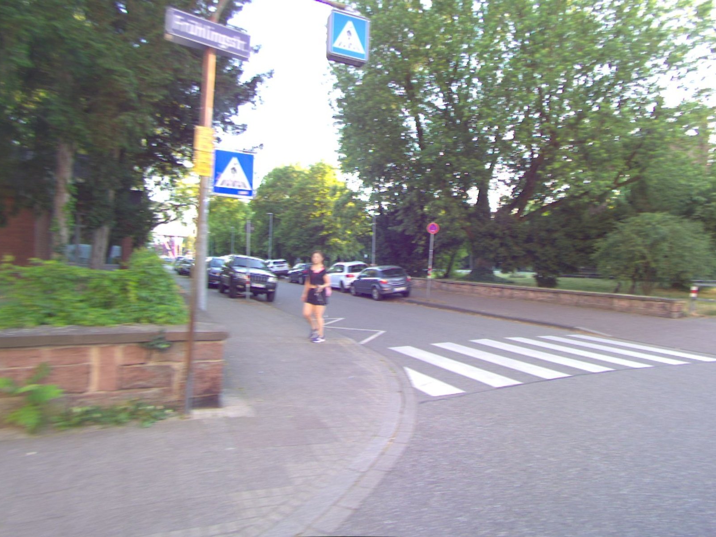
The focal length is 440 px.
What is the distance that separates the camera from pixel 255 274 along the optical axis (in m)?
17.0

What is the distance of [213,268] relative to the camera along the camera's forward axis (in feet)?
71.8

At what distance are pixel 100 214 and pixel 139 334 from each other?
9901 millimetres

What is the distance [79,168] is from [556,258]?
17.6 m

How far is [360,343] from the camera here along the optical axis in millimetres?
8774

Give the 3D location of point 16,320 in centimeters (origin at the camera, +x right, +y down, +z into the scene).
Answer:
(-297, 43, 377)

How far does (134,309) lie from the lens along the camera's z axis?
4.33m

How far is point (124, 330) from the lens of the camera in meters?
3.96

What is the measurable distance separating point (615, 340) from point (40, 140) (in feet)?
47.7

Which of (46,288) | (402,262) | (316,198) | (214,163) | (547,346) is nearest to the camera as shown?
(46,288)

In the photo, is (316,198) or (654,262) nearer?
(654,262)

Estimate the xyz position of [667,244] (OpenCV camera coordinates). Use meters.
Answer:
(9.94, -0.75, 14.34)

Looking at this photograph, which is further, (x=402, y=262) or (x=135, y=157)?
(x=402, y=262)

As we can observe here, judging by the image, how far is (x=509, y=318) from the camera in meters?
13.4

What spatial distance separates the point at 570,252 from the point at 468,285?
4552mm

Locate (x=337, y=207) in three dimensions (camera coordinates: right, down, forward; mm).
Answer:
(-1908, -5465, 41001)

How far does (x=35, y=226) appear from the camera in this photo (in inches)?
589

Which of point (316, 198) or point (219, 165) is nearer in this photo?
point (219, 165)

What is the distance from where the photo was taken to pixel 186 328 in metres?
3.97

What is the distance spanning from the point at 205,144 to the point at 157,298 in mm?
1699

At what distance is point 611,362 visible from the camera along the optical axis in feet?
24.5

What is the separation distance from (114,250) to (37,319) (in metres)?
17.2

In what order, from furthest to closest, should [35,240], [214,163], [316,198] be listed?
[316,198] > [35,240] > [214,163]
